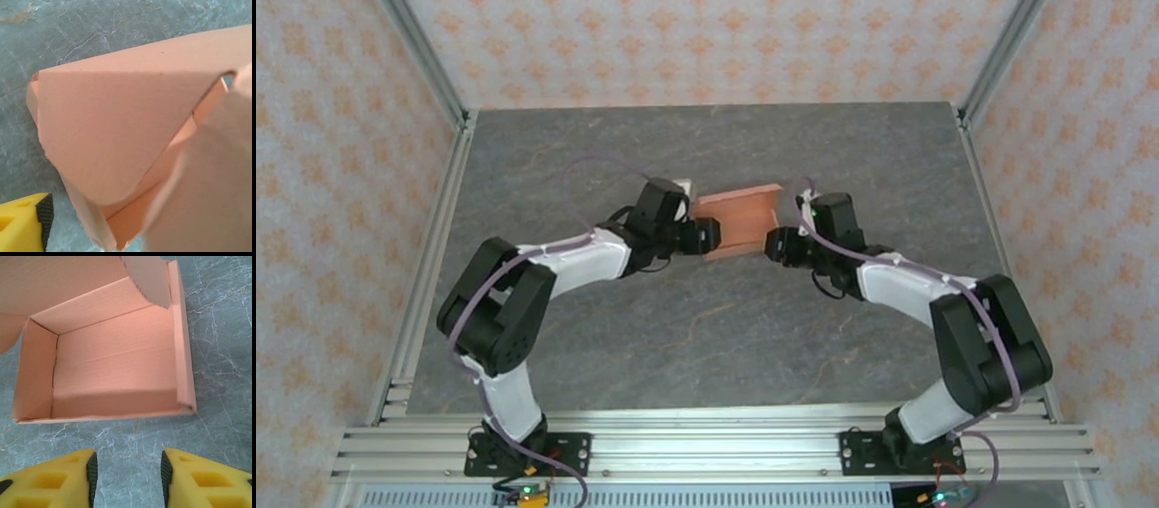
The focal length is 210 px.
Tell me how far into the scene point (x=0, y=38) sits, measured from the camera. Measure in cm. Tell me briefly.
14 cm or so.
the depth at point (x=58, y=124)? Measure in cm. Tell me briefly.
The camera is 9 cm from point (x=58, y=124).
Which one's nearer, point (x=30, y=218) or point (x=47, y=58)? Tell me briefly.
Pretty sure it's point (x=30, y=218).
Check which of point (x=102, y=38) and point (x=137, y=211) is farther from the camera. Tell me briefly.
Point (x=102, y=38) is the farther one.
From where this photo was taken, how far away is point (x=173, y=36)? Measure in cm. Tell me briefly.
About 23 cm.
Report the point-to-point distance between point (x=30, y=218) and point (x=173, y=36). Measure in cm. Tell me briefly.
Somewhere around 23 cm.
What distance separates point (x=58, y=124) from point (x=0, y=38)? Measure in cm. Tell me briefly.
10 cm
